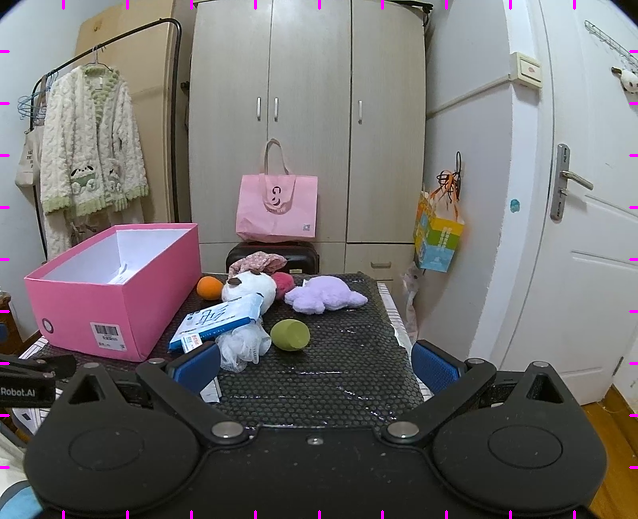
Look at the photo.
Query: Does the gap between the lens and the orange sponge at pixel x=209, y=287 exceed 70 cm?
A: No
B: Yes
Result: A: No
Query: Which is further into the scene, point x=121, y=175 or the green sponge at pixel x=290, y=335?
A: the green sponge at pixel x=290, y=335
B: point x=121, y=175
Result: B: point x=121, y=175
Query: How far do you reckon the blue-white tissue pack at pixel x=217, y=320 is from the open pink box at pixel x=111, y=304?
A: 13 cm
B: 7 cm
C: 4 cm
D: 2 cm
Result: A: 13 cm
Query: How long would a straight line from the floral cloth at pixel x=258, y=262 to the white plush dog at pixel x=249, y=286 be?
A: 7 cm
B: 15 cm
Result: A: 7 cm
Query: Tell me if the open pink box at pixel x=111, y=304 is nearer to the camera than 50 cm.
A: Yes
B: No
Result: A: Yes
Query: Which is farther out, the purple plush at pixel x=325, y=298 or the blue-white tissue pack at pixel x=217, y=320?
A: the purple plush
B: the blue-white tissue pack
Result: A: the purple plush
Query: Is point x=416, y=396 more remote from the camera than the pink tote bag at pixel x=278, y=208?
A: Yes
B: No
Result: B: No
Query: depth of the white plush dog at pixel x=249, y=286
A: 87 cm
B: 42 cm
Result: B: 42 cm
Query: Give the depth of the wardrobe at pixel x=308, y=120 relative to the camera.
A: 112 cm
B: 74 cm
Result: A: 112 cm
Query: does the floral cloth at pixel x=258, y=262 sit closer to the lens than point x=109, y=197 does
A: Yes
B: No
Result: A: Yes
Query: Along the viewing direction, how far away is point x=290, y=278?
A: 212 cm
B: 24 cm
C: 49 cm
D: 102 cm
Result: C: 49 cm
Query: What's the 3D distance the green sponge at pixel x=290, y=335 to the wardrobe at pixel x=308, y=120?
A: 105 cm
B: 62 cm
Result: A: 105 cm
